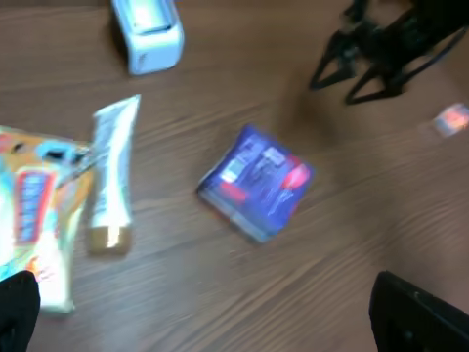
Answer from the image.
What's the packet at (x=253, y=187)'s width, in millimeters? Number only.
122
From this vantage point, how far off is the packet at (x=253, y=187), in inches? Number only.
17.1
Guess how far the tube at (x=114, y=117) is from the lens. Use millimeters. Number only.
428
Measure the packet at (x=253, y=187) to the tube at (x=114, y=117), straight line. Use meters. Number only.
0.210
